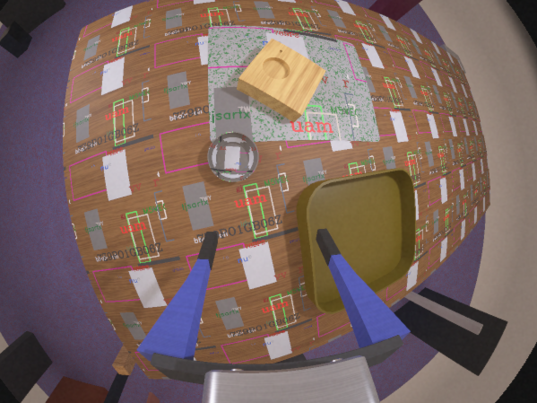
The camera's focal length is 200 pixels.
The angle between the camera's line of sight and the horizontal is 76°.
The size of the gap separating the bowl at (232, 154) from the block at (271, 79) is 7.7 cm.
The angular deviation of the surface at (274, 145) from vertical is 89°.
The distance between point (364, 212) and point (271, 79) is 32.2 cm.
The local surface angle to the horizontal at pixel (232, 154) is 0°.
